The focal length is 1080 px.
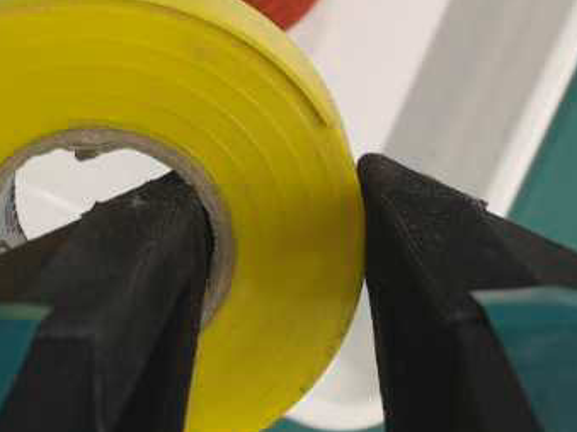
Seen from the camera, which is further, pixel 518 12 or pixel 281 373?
pixel 518 12

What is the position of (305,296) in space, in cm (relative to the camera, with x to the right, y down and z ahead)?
(0.2, 1.1, 15.4)

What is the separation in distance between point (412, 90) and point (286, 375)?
0.231m

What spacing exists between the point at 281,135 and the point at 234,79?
0.033ft

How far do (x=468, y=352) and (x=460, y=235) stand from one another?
0.035 metres

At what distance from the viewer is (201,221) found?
5.88 inches

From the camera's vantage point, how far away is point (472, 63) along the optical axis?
37.0cm

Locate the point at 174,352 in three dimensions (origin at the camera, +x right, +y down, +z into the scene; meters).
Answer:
(-0.013, 0.016, 0.128)

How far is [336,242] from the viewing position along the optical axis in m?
0.150

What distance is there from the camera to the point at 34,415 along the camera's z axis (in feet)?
0.260

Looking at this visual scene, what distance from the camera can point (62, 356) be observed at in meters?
0.087

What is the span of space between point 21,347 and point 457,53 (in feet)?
0.995

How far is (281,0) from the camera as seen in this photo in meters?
0.351

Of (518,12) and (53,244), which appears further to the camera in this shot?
(518,12)

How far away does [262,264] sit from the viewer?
15.1 cm

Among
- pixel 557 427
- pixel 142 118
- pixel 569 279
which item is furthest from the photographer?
pixel 142 118

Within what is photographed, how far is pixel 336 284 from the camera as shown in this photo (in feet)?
0.502

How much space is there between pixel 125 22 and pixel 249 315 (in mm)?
46

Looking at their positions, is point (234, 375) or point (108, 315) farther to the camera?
point (234, 375)

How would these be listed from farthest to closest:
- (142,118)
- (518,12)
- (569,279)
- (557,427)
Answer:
(518,12) > (142,118) > (569,279) > (557,427)

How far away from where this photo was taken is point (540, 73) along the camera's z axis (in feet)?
1.096

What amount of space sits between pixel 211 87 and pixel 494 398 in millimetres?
70

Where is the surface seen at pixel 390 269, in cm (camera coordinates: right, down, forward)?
(1.2, 0.6, 13.0)
